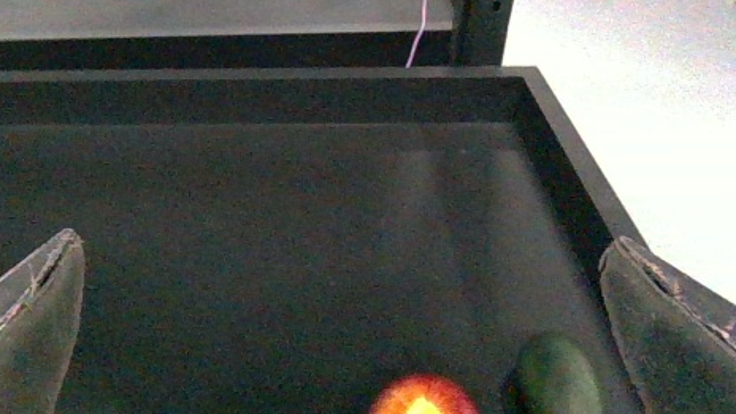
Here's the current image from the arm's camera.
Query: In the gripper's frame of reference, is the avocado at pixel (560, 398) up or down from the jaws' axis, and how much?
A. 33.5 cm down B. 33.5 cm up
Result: A
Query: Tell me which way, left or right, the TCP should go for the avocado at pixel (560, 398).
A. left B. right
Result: B
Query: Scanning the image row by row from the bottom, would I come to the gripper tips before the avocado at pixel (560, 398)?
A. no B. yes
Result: A
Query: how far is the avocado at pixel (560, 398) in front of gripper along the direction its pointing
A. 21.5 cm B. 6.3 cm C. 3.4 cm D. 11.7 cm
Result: A
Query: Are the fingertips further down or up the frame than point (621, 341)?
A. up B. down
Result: A
